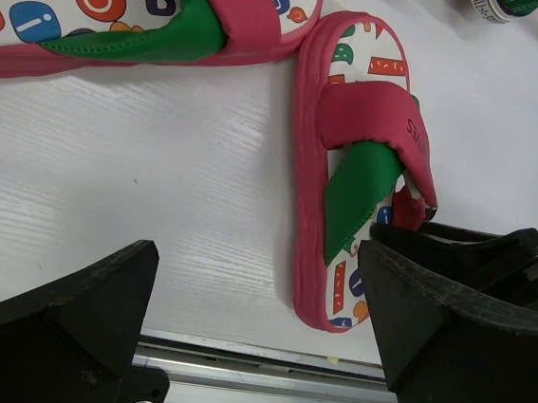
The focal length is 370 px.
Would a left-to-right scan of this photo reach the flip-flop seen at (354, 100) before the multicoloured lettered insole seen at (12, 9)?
no

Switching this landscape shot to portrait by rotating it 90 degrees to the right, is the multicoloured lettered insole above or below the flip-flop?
above

